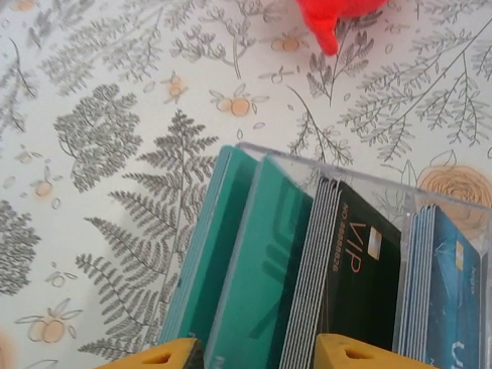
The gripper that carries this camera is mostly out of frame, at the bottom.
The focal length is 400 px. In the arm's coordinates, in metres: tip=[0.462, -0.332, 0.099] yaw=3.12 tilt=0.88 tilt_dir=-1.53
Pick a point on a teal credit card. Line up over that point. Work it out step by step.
Teal credit card: pixel (197, 294)
Where the gripper would land: (266, 365)
Error right in the picture: about -0.019 m
Error up in the picture: about 0.020 m
Picture right, in the arm's axes = (cos(yaw), sin(yaw)) = (cos(3.12), sin(3.12)) = (-1.000, 0.022)
Picture up, in the arm's axes = (-sin(yaw), cos(yaw)) = (-0.022, -1.000)
Move = error right * picture right + error up * picture up = -0.019 * (-1.000, 0.022) + 0.020 * (-0.022, -1.000) = (0.019, -0.020) m
New position = tip + move = (0.462, -0.332) + (0.019, -0.020) = (0.481, -0.352) m
Distance to move = sqrt(0.019^2 + (-0.020)^2) = 0.028 m
Lined up before moving (within 0.02 m)? 0.028 >= 0.02, so no
